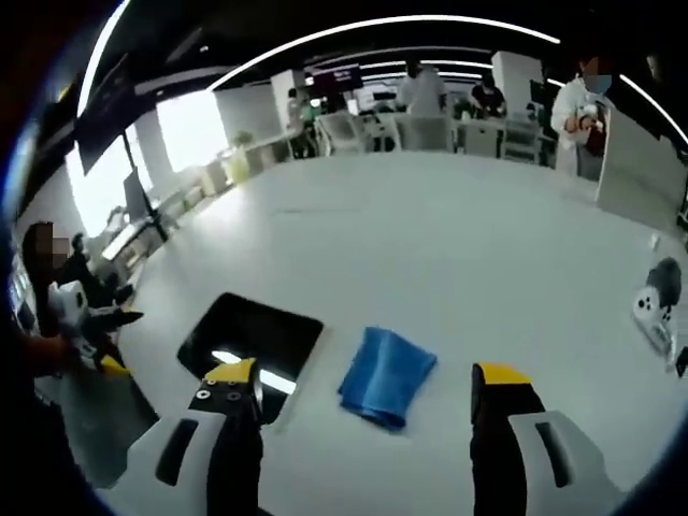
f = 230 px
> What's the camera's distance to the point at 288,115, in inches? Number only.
139.6
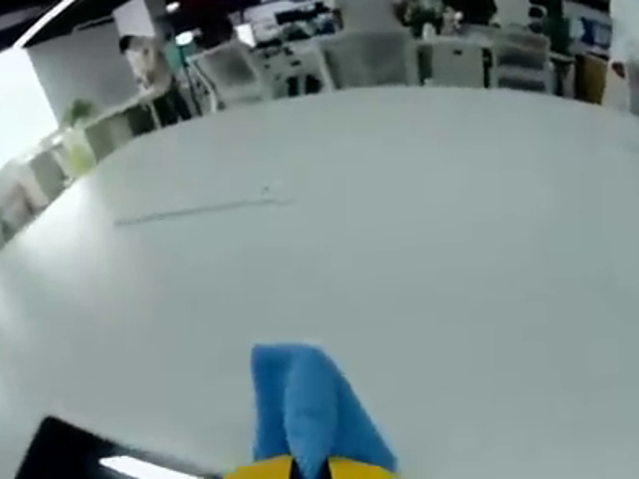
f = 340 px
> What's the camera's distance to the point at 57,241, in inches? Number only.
20.3
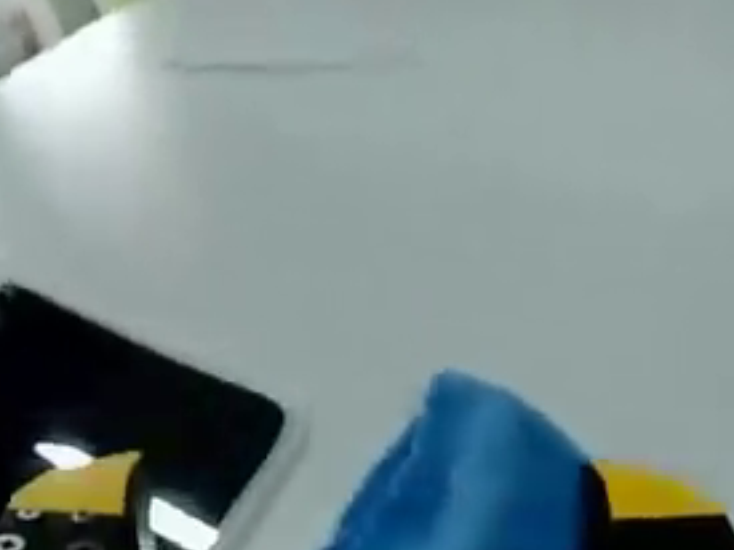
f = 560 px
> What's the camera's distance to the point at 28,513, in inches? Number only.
3.3
